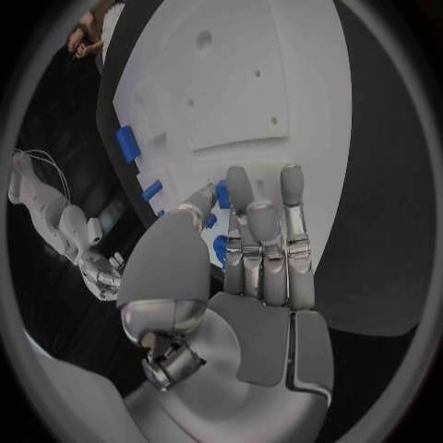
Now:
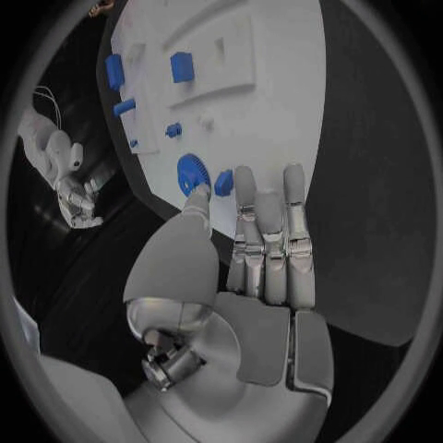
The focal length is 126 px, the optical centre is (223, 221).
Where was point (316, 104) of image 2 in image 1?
[326, 228]
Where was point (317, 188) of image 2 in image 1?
[323, 264]
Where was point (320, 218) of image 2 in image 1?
[325, 277]
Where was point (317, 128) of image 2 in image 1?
[325, 239]
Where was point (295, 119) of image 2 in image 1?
[312, 234]
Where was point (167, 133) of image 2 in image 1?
[206, 226]
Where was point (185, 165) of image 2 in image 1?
[223, 247]
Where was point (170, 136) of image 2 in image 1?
[208, 227]
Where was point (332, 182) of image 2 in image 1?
[333, 261]
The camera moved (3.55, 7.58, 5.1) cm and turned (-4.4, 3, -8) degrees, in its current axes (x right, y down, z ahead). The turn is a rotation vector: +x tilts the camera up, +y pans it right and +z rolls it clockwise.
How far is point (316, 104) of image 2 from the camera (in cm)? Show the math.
Same point in image 1: (326, 228)
Lens distortion: too large to triangulate
Depth by eye ≈ 5.7 cm
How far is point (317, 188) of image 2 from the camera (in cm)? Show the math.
Same point in image 1: (323, 264)
Lens distortion: too large to triangulate
Depth by eye ≈ 9.0 cm
